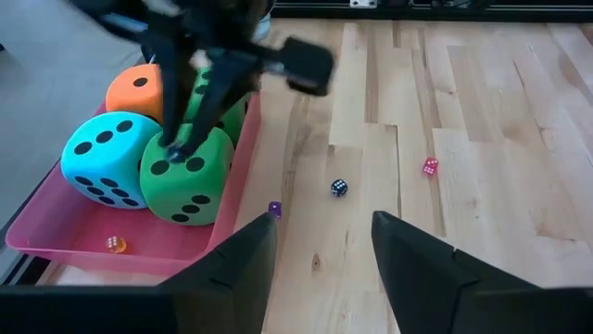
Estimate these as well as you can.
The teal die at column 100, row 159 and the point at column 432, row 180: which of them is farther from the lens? The point at column 432, row 180 lies farther out.
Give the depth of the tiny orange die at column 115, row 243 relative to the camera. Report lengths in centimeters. Around 30.3 cm.
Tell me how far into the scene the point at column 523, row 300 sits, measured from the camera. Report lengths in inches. 1.8 in, roughly.
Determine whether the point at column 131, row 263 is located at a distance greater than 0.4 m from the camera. No.
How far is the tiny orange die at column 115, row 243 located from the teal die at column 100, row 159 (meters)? 0.087 m
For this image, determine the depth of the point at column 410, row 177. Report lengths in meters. Around 0.346 m.
